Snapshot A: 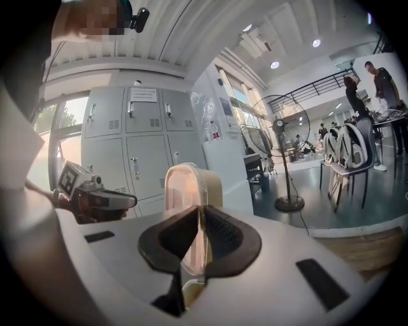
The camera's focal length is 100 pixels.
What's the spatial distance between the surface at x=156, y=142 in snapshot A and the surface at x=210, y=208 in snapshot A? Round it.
67cm
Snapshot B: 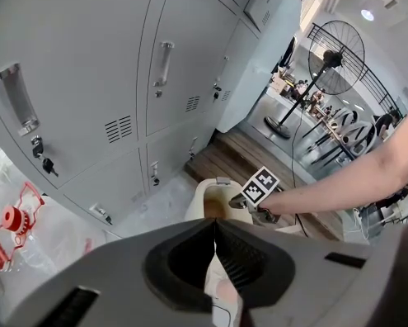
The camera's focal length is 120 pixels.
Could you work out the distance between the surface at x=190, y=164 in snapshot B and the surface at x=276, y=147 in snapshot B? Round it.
87cm
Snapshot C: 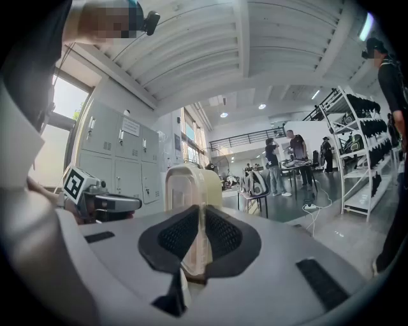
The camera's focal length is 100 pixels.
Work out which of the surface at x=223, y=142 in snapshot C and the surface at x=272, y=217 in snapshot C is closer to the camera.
the surface at x=272, y=217 in snapshot C
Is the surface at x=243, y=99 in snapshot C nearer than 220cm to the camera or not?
no
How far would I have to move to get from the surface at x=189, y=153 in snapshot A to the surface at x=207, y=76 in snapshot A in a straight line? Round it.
223cm
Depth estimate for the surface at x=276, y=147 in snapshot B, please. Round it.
112cm
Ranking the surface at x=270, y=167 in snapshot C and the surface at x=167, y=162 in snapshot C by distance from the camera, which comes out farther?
the surface at x=270, y=167 in snapshot C
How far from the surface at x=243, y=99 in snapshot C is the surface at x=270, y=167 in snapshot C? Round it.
444cm
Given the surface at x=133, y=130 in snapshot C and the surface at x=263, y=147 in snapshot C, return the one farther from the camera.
the surface at x=263, y=147 in snapshot C
